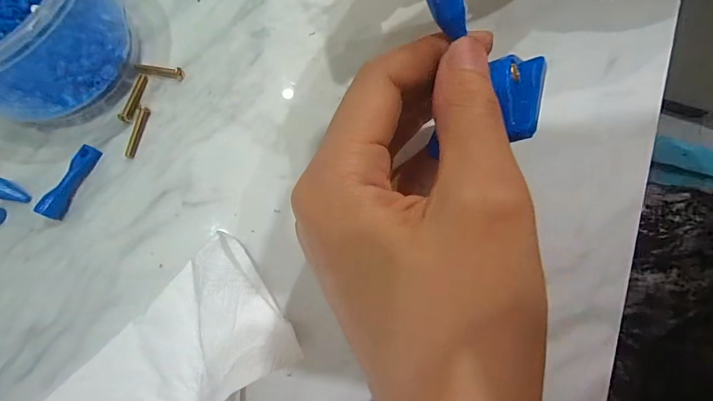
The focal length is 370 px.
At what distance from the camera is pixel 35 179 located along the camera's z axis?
179 mm

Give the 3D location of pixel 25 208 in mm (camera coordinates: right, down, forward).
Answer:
(-158, 4, 175)

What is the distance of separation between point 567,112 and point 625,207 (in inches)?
2.00

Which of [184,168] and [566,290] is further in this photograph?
[184,168]

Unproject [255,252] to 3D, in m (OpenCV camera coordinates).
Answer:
(-0.046, 0.024, 0.165)

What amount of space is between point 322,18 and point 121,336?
18.1 centimetres

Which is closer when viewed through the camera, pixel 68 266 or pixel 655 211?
pixel 68 266

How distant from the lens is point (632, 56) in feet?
0.602

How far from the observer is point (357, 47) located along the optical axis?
0.190 m

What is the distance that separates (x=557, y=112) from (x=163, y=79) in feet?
0.653

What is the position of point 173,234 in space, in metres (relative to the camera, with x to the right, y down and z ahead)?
(-0.085, 0.016, 0.169)

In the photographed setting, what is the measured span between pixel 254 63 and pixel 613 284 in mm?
198

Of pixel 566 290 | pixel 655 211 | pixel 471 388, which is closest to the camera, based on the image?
pixel 471 388

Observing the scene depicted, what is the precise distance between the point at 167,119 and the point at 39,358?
12.0cm

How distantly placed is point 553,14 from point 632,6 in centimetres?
4.1

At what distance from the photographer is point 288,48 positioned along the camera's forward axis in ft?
0.636

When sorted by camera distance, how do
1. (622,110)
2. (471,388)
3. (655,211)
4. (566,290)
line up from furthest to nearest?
1. (655,211)
2. (622,110)
3. (566,290)
4. (471,388)

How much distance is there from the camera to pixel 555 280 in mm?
156

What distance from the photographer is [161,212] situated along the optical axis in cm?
17.3

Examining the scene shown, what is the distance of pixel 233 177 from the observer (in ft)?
0.576

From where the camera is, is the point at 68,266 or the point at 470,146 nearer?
the point at 470,146

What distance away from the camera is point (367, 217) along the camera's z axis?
0.288ft

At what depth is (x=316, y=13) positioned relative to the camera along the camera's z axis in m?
0.198
